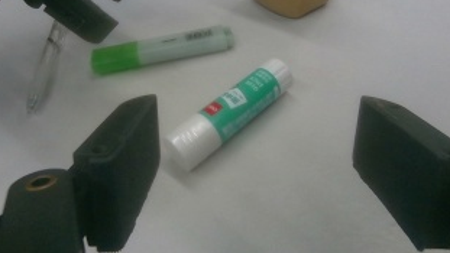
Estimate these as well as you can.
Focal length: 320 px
A graduated filter darkens the photo progressively toward its top edge. Which of the highlighter near (161, 49) or the glue stick near (229, 112) gets darkened more?
=> the highlighter
For the highlighter near (161, 49) to have a larger x coordinate than the glue stick near (229, 112), which way must the x-axis increase across the image: right or left?
=> left
After rotating the image 180 degrees, would the highlighter near (161, 49) be shown higher than the glue stick near (229, 112)?
=> no
Which way, right or left in the camera view, would the glue stick near (229, 112) need to slide to close the horizontal gap with the highlighter near (161, 49)?
=> left
